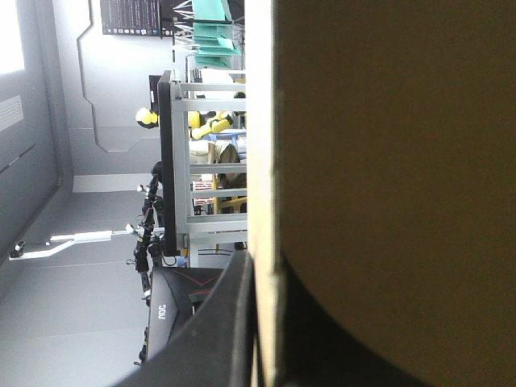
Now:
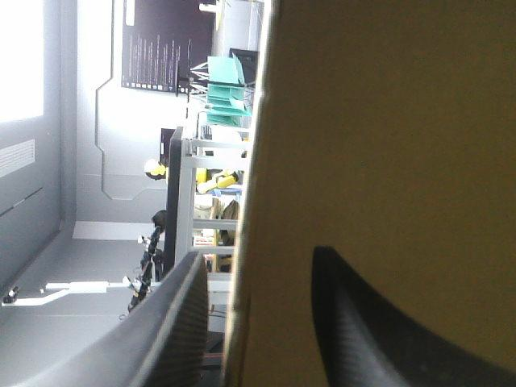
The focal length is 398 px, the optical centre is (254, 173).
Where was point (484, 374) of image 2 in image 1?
on the gripper
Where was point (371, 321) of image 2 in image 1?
on the gripper
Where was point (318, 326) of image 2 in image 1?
on the gripper
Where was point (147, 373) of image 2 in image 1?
on the gripper
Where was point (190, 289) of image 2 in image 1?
on the gripper
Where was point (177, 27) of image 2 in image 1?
out of view
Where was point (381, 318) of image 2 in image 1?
on the gripper
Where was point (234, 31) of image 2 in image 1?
out of view
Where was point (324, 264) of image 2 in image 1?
on the gripper
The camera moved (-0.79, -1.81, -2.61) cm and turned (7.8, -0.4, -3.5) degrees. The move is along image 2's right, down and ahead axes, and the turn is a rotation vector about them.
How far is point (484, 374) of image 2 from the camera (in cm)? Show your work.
Match in image 1: it moves with the camera, so can't triangulate
Estimated depth ≈ 5.9 cm
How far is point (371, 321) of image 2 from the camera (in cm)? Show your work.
Match in image 1: it moves with the camera, so can't triangulate
Estimated depth ≈ 7.8 cm
